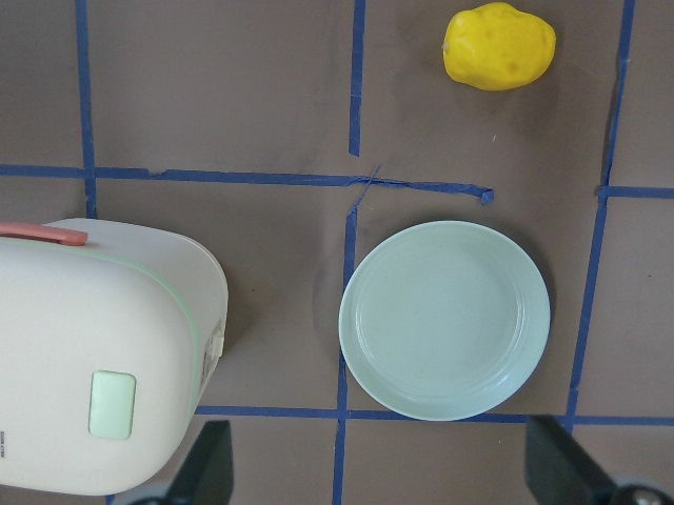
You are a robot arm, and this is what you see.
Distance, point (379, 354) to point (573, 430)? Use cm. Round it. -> 23
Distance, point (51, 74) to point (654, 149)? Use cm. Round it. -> 55
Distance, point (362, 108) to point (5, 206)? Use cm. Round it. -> 35
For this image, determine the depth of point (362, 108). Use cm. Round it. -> 44
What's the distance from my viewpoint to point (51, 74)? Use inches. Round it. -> 17
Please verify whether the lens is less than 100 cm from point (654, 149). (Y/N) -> Y
